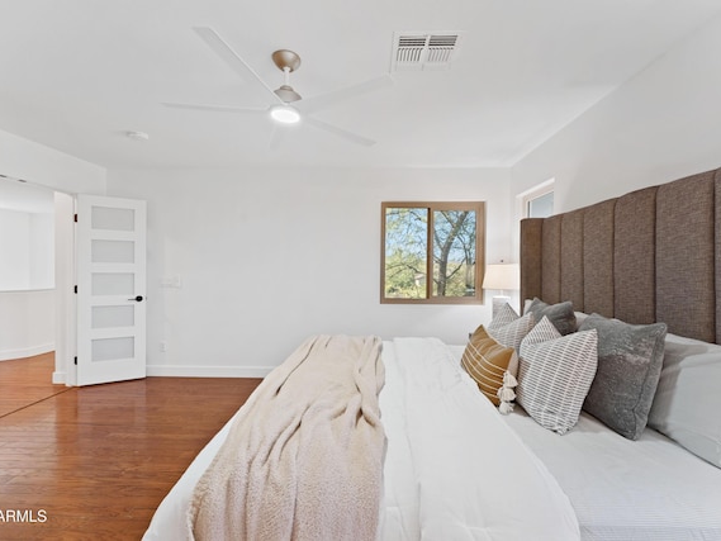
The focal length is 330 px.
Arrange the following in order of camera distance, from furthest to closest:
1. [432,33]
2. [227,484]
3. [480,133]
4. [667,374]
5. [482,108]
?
[480,133] → [482,108] → [432,33] → [667,374] → [227,484]

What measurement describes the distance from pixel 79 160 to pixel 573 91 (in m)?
4.62

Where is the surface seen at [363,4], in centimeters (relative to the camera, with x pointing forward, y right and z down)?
(143, 1, -115)

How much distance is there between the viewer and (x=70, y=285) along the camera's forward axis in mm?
3575

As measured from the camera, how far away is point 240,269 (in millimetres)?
3888

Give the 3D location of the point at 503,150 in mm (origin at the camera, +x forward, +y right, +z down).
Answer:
(3224, 1397, -1174)

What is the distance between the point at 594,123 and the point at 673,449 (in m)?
2.06

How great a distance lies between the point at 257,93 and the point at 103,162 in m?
2.71

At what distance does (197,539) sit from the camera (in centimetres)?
94

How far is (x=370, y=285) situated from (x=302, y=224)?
41.9 inches

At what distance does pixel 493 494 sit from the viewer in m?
0.92

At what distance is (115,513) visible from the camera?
5.65 ft

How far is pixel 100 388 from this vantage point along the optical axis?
3.46 m

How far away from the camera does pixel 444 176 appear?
3.79 metres

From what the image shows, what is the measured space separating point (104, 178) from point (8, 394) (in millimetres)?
2434

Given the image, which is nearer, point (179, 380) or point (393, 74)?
point (393, 74)

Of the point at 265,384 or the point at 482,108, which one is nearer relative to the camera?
the point at 265,384

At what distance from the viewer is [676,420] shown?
122 centimetres

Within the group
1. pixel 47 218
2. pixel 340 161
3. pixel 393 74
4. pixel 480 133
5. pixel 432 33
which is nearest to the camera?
pixel 432 33

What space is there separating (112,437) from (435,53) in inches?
132

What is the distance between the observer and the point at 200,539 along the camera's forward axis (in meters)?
0.94

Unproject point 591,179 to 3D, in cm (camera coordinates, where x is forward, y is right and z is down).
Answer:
(232, 162, -64)

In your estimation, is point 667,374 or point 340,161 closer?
point 667,374
